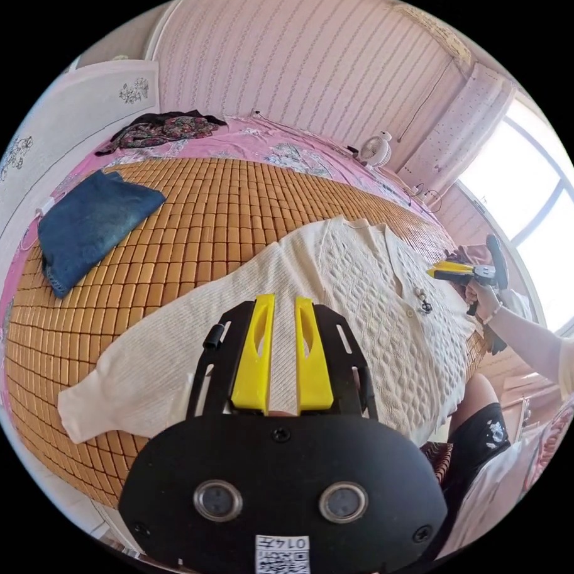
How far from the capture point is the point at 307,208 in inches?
17.84

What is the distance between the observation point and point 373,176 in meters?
0.95

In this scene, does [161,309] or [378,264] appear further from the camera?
[378,264]

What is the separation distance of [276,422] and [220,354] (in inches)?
1.64

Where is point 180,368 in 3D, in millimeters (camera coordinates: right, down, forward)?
(-127, 95, 174)

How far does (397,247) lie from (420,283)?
141 millimetres

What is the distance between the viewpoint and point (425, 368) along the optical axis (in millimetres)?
282

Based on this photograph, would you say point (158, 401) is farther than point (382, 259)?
No

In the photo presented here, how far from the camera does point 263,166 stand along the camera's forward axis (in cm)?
52.9

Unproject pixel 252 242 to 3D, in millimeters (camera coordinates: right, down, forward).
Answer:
(-65, -84, 327)

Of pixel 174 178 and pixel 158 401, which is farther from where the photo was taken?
pixel 174 178

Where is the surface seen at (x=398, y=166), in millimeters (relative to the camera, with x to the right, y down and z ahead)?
(1387, -1520, 1653)

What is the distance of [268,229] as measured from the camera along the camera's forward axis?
0.36 meters

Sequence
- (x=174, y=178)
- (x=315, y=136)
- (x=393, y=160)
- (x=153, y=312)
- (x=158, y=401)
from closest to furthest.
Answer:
(x=158, y=401), (x=153, y=312), (x=174, y=178), (x=315, y=136), (x=393, y=160)

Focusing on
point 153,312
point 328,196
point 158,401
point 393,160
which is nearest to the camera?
point 158,401

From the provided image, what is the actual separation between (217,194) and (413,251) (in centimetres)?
65.3

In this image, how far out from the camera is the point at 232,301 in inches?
9.42

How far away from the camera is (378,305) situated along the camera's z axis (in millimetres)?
328

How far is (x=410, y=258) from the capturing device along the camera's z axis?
508 mm

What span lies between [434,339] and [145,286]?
614 mm

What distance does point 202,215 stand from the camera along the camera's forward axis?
0.33 m

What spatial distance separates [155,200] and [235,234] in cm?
19.2

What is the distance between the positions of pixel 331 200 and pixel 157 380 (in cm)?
61.4
